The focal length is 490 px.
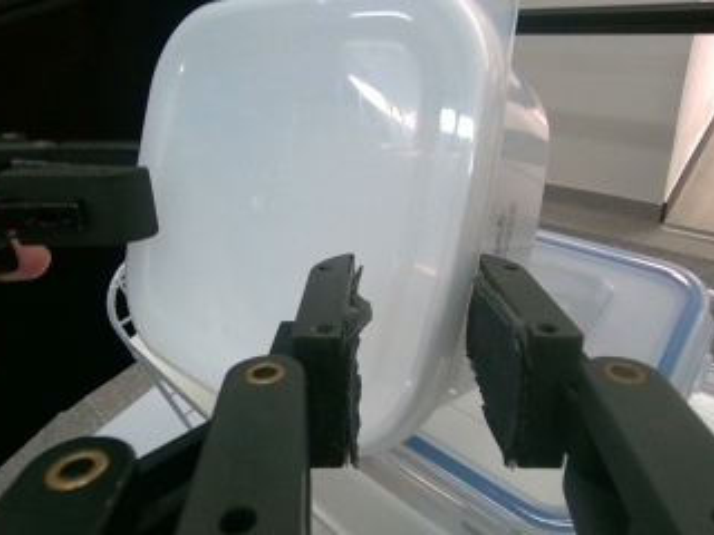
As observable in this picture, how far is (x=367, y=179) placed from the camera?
12.1cm

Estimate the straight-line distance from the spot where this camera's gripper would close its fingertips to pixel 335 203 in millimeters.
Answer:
36

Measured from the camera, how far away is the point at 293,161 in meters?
0.145

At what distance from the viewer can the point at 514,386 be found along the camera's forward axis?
0.077 m

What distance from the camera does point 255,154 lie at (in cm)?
15.7

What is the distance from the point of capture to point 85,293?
1212 millimetres

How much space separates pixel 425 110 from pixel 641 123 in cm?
156.2

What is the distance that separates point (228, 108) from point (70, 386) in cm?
137.3

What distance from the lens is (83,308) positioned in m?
1.224

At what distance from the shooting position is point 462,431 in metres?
0.151

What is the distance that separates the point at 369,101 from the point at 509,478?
4.35 inches

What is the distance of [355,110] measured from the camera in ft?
0.403

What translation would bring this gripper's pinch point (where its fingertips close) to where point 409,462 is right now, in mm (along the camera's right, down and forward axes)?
(4, 55, 40)

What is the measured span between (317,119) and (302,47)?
2.2 centimetres

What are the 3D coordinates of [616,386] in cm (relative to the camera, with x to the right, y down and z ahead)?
(3.5, 1.6, 6.5)

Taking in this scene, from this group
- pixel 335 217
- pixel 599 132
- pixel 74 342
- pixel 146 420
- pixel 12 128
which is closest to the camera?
pixel 335 217

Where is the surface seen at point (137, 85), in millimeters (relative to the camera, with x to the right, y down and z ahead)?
(-503, -417, 1121)

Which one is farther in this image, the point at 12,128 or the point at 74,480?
the point at 12,128

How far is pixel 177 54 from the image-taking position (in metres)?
0.170

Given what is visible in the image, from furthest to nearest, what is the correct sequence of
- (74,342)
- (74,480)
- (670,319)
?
(74,342), (670,319), (74,480)

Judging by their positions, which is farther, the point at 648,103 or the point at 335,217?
the point at 648,103

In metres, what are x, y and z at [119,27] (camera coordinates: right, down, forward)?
(-0.509, -0.515, 1.050)

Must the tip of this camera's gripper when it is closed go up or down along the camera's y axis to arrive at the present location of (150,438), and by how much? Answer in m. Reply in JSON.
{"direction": "down", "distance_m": 0.175}

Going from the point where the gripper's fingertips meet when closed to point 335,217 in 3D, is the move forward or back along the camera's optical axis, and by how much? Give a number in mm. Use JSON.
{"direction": "forward", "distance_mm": 22}

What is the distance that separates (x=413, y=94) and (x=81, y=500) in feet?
0.312

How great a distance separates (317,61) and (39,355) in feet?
4.338

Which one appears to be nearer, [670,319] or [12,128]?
[670,319]
